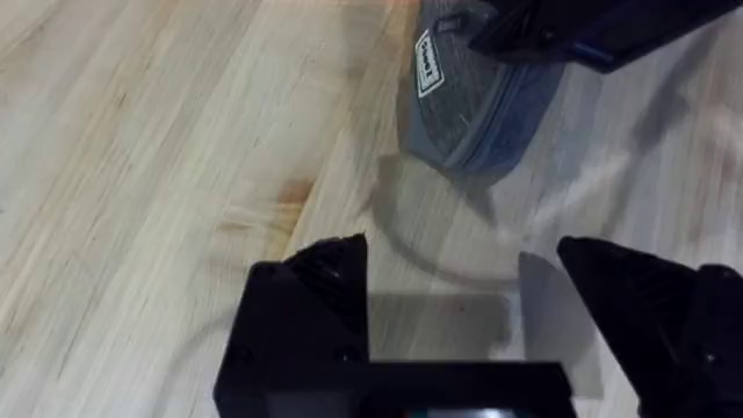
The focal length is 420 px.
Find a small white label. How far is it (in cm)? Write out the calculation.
Position in the image: (426, 53)
Edges: (427, 30), (431, 92)
Apparent span = sqrt((431 - 427)**2 + (92 - 30)**2) = 62 px
Real span ~ 3.7 cm
Distance = focal length * real span / apparent span = 420 * 3.7 / 62 = 25.1 cm
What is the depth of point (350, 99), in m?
0.290
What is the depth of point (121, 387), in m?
0.240
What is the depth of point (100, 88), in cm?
29.1
